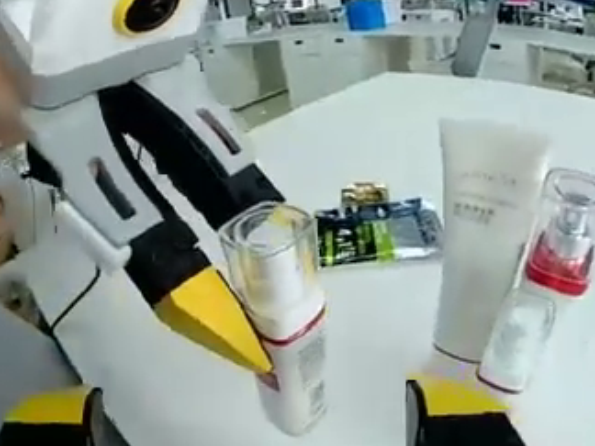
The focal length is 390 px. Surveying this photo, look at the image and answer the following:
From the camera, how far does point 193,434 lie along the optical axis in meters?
0.244

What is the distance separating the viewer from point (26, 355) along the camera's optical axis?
290 millimetres

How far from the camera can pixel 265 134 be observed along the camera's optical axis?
79.0cm

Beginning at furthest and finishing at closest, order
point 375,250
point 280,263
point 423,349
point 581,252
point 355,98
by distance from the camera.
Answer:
point 355,98 → point 375,250 → point 423,349 → point 581,252 → point 280,263

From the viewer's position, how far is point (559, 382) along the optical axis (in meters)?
0.225

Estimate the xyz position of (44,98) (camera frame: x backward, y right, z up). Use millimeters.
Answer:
(-107, -86, 43)

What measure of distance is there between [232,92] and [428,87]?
3.007 m

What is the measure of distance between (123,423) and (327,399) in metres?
0.160

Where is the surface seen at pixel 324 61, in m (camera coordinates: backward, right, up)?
(-2.720, 0.219, 1.204)

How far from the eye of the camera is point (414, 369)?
27.1 cm

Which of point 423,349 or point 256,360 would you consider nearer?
point 256,360

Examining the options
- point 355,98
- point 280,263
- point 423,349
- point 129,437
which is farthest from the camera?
point 355,98

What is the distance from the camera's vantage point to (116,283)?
16.39 inches

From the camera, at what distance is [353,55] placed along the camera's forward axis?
2530 millimetres

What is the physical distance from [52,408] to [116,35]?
0.380 feet

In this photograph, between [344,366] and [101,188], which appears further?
[344,366]

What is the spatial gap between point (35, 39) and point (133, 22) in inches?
1.27

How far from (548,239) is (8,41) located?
0.813ft

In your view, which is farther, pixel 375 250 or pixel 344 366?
pixel 375 250

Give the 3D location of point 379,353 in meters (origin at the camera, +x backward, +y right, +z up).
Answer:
(-0.291, 0.066, -0.103)

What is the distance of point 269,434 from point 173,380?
0.098 metres

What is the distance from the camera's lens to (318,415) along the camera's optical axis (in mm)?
177

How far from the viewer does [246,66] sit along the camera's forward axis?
3581 millimetres
